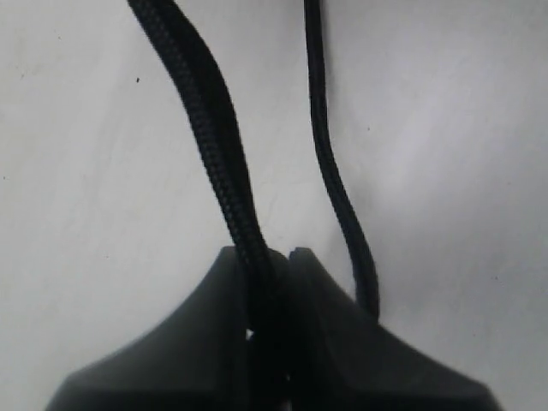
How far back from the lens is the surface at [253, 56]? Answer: about 0.223 metres
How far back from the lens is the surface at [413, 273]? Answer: about 0.188 metres
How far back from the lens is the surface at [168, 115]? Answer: about 0.244 metres
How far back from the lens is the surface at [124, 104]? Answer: about 0.256 metres
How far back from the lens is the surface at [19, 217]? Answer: about 0.290 metres
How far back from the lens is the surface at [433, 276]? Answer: about 0.184 metres
